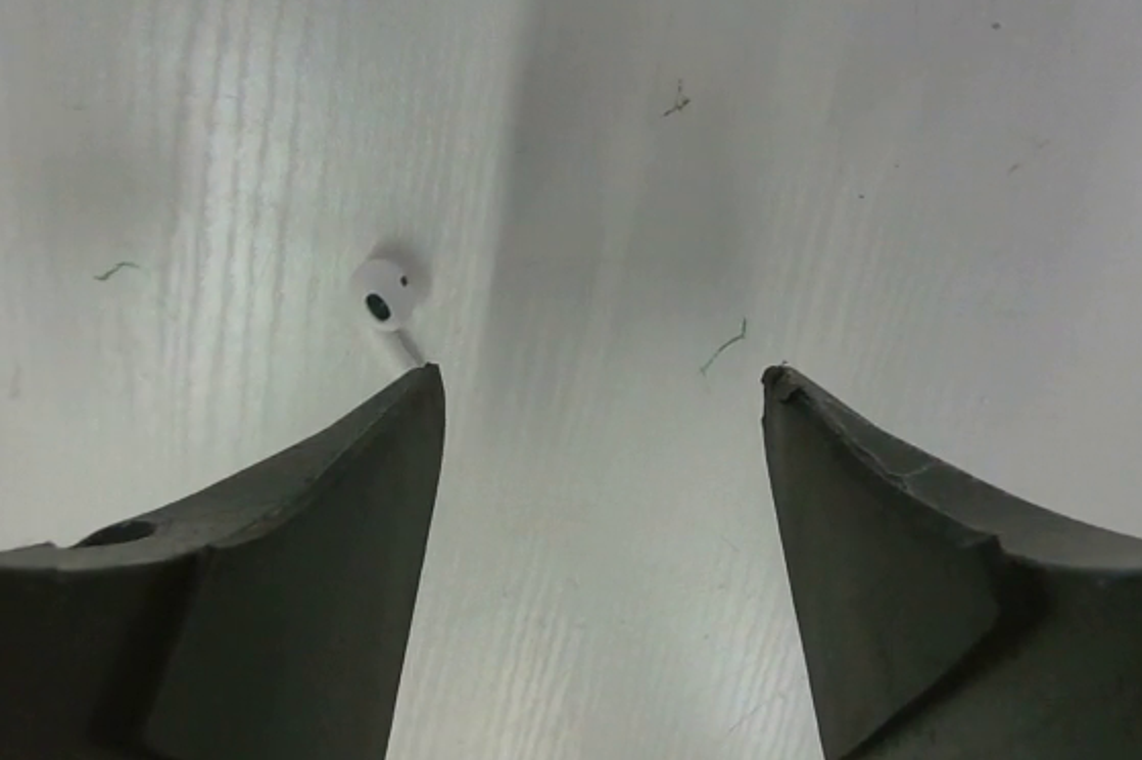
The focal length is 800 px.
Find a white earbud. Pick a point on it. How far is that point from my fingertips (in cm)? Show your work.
Where the fingertips would meet: at (603, 383), depth: about 14.9 cm
White earbud: at (383, 291), depth: about 17.7 cm
Forward = object depth - fingertip depth = 17.7 - 14.9 = 2.8 cm
Right of the fingertips: about -4.9 cm
Down from the fingertips: about -1.7 cm
Total distance = sqrt(forward^2 + right^2 + down^2) = sqrt(2.8^2 + (-4.9)^2 + (-1.7)^2) = 5.9 cm
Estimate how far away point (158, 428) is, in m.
0.182
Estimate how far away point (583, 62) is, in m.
0.165
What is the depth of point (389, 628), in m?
0.113
